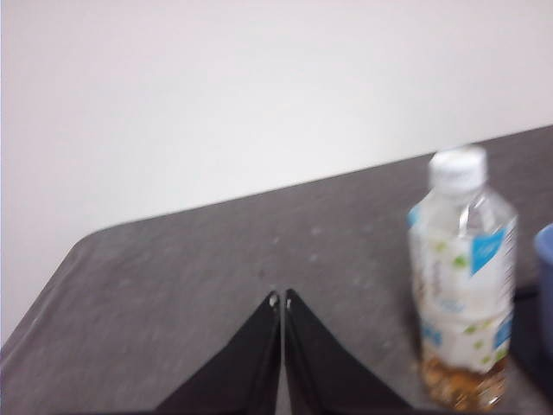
Prompt: If I'm looking through this camera, how far away is point (397, 356) in m? Just the number.
Response: 0.375

Prompt: If I'm looking through this camera, how far away is the oolong bottle at (461, 277) in m? Just the number.
Response: 0.256

Prompt: If I'm looking through this camera, how far away is point (377, 137) in m? Just the number.
Response: 0.755

Prompt: If I'm looking through this camera, how far away is point (518, 91) in m? Just the number.
Response: 0.754

Prompt: If I'm looking through this camera, how far away is point (118, 233) in m? Just the number.
Response: 0.748

Prompt: If I'm looking through this camera, how far away is point (283, 34) in m? Just the number.
Response: 0.660

Prompt: point (211, 105) or point (160, 298) nearer to camera
Response: point (160, 298)

